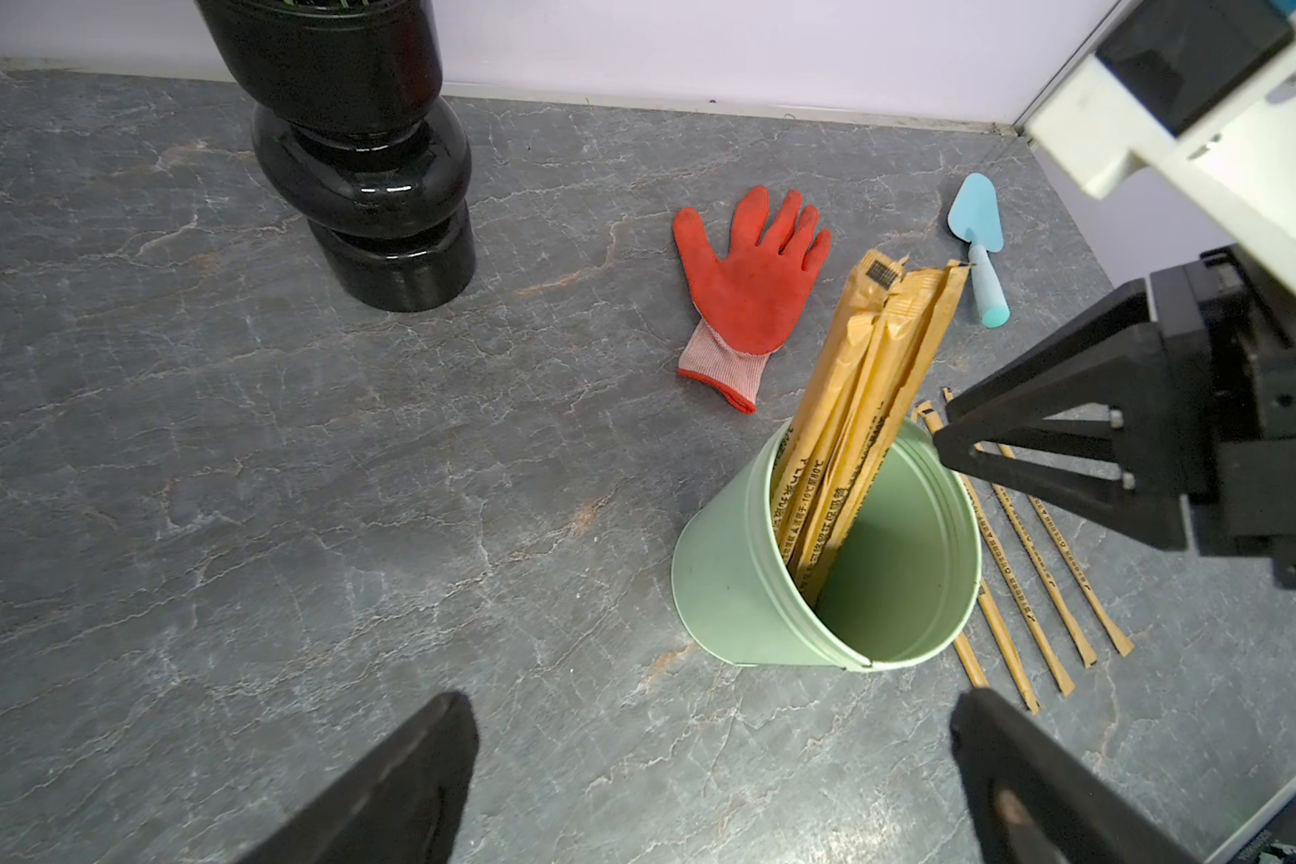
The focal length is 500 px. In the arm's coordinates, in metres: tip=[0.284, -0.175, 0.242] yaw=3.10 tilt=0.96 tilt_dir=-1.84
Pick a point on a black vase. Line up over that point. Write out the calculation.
Black vase: pixel (364, 193)
Where the gripper would land: (587, 704)
Error right in the image ≈ -0.148 m
Error up in the image ≈ 0.228 m
Image right, in the arm's axes = (cos(yaw), sin(yaw)) = (cos(3.10), sin(3.10)) = (-0.999, 0.042)
Image up, in the arm's axes = (-sin(yaw), cos(yaw)) = (-0.042, -0.999)
Move = error right × image right + error up × image up = -0.148 × (-0.999, 0.042) + 0.228 × (-0.042, -0.999) = (0.138, -0.234) m
Target = tip + move = (0.284, -0.175) + (0.138, -0.234) = (0.422, -0.409) m
Length of the move = √(0.138² + (-0.234)²) = 0.272 m
Already lined up (within 0.02 m)? 0.272 ≥ 0.02, so no
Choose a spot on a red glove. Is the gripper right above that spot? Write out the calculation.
Red glove: pixel (748, 283)
Where the gripper would land: (587, 704)
Error right in the image ≈ 0.105 m
Error up in the image ≈ 0.303 m
Image right, in the arm's axes = (cos(yaw), sin(yaw)) = (cos(3.10), sin(3.10)) = (-0.999, 0.042)
Image up, in the arm's axes = (-sin(yaw), cos(yaw)) = (-0.042, -0.999)
Move = error right × image right + error up × image up = 0.105 × (-0.999, 0.042) + 0.303 × (-0.042, -0.999) = (-0.118, -0.298) m
Target = tip + move = (0.284, -0.175) + (-0.118, -0.298) = (0.166, -0.473) m
Length of the move = √((-0.118)² + (-0.298)²) = 0.321 m
Lined up (within 0.02 m)? 0.321 ≥ 0.02, so no
